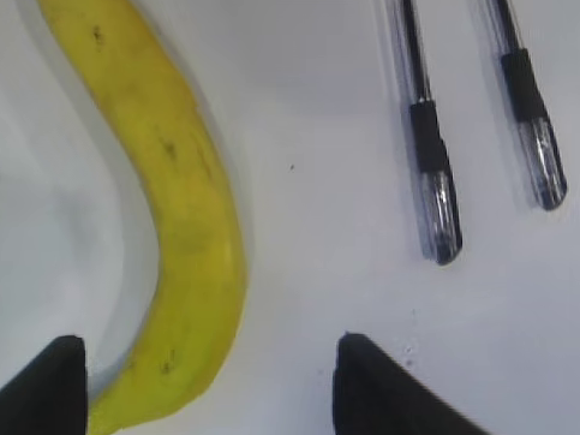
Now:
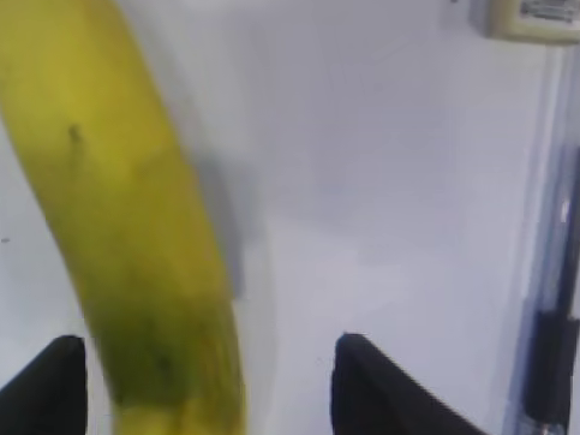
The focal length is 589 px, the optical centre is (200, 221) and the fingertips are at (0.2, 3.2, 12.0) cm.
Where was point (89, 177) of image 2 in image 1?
[109, 55]
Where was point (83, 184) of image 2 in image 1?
[106, 60]
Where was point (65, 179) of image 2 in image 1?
[96, 58]
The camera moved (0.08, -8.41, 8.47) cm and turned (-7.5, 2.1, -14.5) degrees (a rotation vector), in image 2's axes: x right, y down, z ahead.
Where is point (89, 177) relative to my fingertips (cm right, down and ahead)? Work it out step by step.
Match in image 1: (109, 55)
Lens distortion: small
Without the rotation = (109, 55) rotated by (7.5, -2.1, 14.5) degrees = (139, -54)
Parallax in y = -54 - 177 = -231 px
Pixels from centre = -54 - 221 = -275 px
Depth = (focal length · move down - pixels from centre · move ahead) / parallax = (589 · (-8.41) - (-275) · 8.47) / (-231) = (-4953.49 - (-2329.25)) / (-231) = -2624.24 / (-231) = 11.4 cm
Right of the camera = (x - centre x) · depth / focal length = (89 - 200) · 11.4 / 589 = -2.1 cm
Down from the camera = (y - centre y) · depth / focal length = (177 - 221) · 11.4 / 589 = -0.9 cm
Offset = (right, down, depth) - fingertips = (-2.1, -0.9, 11.4) - (0.2, 3.2, 12.0) = (-2.3, -4.1, -0.6) cm
If I closed now, would that point be between the fingertips? no
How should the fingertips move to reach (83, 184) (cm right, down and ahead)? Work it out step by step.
Match in image 1: (106, 60)
Lens distortion: small
Without the rotation = (106, 60) rotated by (7.5, -2.1, 14.5) degrees = (135, -49)
Parallax in y = -49 - 184 = -233 px
Pixels from centre = -49 - 221 = -270 px
Depth = (focal length · move down - pixels from centre · move ahead) / parallax = (589 · (-8.41) - (-270) · 8.47) / (-233) = (-4953.49 - (-2286.9)) / (-233) = -2666.59 / (-233) = 11.4 cm
Right of the camera = (x - centre x) · depth / focal length = (83 - 200) · 11.4 / 589 = -2.3 cm
Down from the camera = (y - centre y) · depth / focal length = (184 - 221) · 11.4 / 589 = -0.7 cm
Offset = (right, down, depth) - fingertips = (-2.3, -0.7, 11.4) - (0.2, 3.2, 12.0) = (-2.5, -3.9, -0.6) cm
If I closed now, would that point be between the fingertips? no
